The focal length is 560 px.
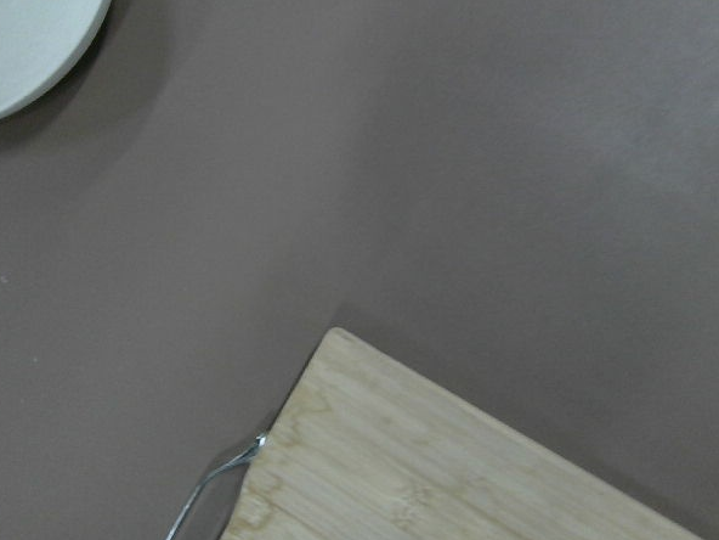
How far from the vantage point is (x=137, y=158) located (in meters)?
0.311

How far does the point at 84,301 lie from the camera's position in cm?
30.5

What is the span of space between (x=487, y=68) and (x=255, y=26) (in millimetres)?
130

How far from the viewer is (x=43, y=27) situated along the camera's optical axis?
0.321 m

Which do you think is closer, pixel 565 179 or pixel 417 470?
pixel 417 470

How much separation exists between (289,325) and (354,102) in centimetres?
12.3

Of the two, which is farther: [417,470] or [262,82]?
[262,82]

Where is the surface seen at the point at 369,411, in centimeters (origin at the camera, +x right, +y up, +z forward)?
(0.5, -6.6, 26.4)

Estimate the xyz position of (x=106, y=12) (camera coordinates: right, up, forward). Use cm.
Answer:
(-13.6, 13.8, 30.3)

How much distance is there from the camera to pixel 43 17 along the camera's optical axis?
32.3 centimetres

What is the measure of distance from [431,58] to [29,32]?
0.748 ft

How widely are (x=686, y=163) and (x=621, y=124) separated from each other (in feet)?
0.123

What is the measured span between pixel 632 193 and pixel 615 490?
14.3 centimetres

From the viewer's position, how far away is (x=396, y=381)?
0.264m

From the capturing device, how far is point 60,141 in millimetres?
318

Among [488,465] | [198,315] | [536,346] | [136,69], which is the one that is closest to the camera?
[488,465]

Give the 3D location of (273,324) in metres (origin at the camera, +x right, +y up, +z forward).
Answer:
(-0.044, -0.028, 0.292)

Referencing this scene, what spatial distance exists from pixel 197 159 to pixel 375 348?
141 millimetres

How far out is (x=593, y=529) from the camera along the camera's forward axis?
24.7 cm

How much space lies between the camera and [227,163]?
0.305 metres

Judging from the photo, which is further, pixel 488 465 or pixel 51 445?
pixel 51 445

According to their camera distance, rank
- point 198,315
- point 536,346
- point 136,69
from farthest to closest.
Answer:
point 136,69, point 198,315, point 536,346

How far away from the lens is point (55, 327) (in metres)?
0.305
